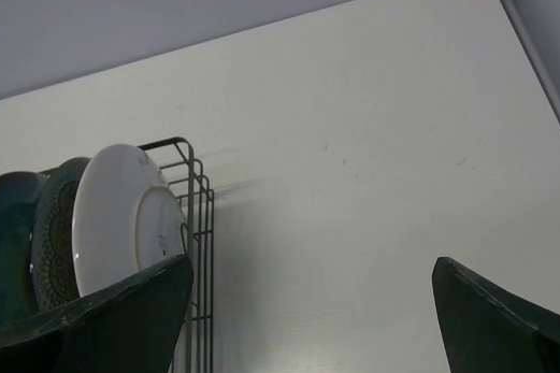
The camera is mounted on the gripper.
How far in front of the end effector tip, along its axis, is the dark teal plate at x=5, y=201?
18 centimeters
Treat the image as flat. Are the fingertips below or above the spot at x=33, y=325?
above
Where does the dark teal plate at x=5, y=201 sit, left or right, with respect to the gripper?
left
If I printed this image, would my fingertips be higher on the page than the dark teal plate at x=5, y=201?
no
